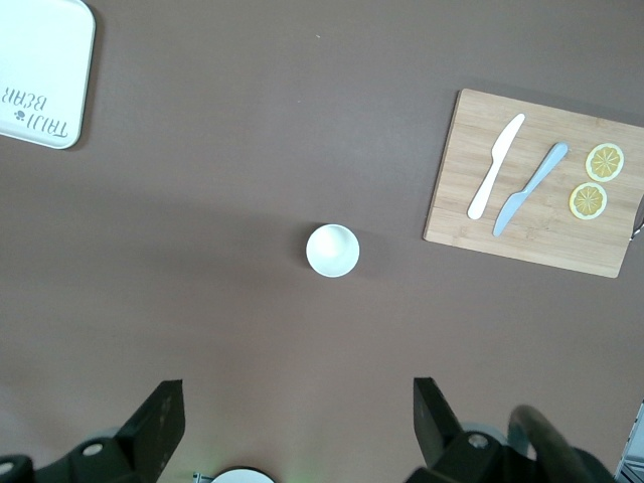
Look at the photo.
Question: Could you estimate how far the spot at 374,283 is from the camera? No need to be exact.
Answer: approx. 65 centimetres

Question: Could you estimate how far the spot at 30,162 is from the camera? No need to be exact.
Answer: approx. 61 centimetres

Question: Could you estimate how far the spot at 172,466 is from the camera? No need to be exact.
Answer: approx. 71 centimetres

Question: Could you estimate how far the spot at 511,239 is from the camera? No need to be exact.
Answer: approx. 63 centimetres

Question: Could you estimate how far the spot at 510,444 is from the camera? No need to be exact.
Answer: approx. 12 centimetres

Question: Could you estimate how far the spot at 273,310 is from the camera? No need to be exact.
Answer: approx. 66 centimetres

